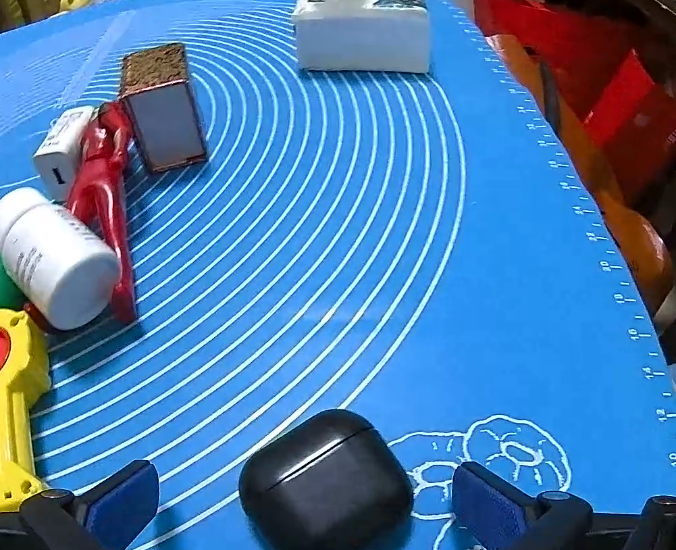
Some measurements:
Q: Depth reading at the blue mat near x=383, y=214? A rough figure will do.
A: Around 9 in
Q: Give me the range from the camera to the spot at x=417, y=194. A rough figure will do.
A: Around 10 in
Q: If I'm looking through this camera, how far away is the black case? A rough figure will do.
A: Around 5 in
